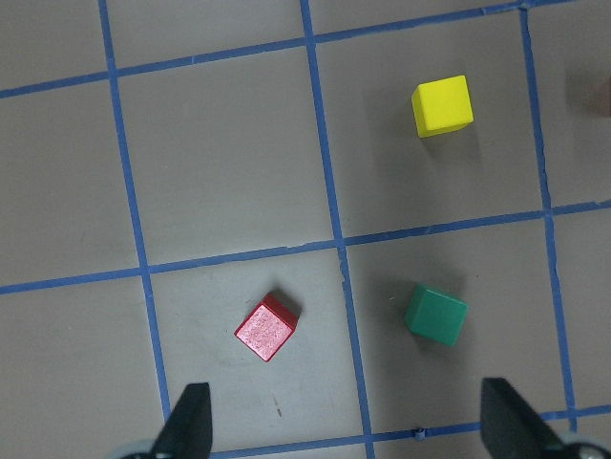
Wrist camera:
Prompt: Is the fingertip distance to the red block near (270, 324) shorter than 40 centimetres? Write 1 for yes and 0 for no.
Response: 1

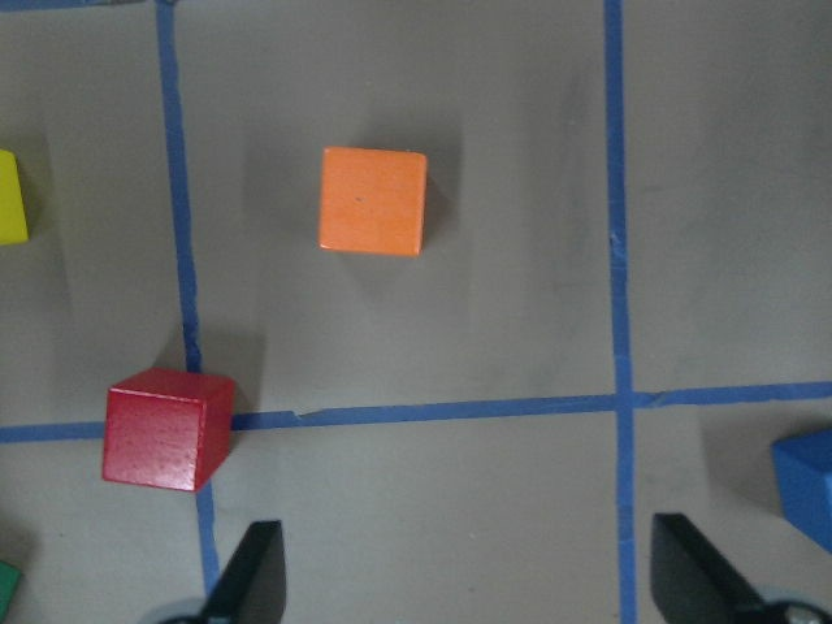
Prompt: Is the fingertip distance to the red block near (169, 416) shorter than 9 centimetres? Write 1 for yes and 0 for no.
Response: 0

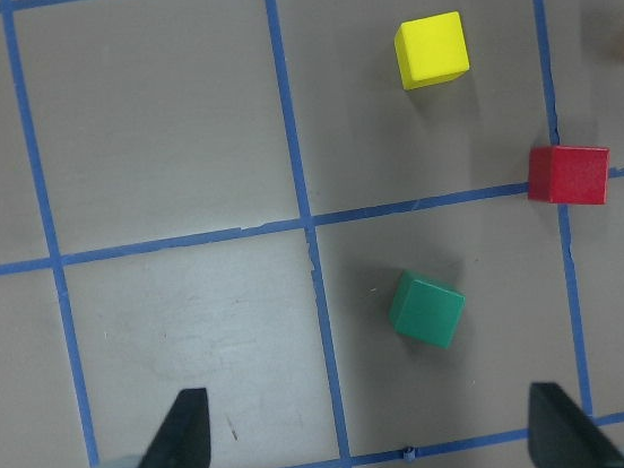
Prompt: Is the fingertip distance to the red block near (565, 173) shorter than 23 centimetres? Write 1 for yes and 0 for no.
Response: 0

